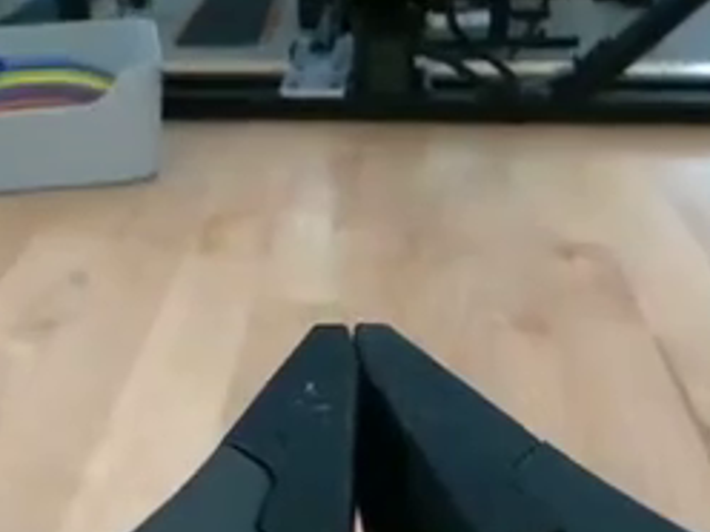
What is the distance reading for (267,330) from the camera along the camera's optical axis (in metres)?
0.441

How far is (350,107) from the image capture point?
71.0cm

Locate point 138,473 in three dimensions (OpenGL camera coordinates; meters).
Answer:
(-0.082, -0.078, -0.346)

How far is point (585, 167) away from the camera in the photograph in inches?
24.98

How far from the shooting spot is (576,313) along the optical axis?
0.461 metres

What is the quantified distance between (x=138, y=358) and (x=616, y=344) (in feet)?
0.708

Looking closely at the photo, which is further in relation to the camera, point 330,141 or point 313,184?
point 330,141

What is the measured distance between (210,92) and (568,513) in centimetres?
69.4

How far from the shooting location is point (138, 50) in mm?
671

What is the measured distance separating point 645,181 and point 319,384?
55.7cm

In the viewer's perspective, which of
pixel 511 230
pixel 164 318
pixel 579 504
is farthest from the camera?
pixel 511 230

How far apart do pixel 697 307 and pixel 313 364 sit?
409 millimetres

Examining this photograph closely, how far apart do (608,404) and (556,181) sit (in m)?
0.243

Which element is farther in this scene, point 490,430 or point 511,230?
point 511,230

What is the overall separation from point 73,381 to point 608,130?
45.7cm

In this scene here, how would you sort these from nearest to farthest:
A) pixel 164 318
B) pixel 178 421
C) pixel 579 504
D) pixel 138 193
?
pixel 579 504 → pixel 178 421 → pixel 164 318 → pixel 138 193

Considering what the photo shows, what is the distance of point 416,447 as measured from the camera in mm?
75

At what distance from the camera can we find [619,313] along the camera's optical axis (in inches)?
18.19

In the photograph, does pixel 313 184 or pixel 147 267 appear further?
pixel 313 184

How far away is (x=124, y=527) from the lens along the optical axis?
320mm

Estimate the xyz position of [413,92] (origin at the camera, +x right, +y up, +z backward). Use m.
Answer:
(0.043, 0.133, -0.714)

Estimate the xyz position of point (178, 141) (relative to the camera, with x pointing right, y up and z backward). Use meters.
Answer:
(-0.131, 0.092, -0.673)

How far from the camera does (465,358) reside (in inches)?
16.61
